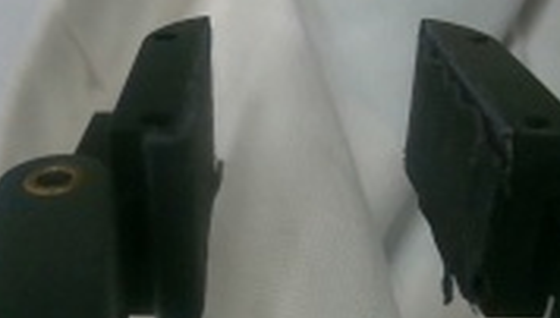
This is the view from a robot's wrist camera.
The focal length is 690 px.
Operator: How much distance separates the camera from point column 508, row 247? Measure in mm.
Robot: It's 88 millimeters away.
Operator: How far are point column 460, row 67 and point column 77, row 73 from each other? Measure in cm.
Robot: Roughly 15 centimeters.
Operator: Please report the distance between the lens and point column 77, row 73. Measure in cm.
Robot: That's 22 centimeters.
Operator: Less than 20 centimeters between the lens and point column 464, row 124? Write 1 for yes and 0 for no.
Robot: 1
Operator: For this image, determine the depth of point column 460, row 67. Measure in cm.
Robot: It's about 10 centimeters away.
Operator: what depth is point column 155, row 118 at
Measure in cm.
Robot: Point column 155, row 118 sits about 9 centimeters away.
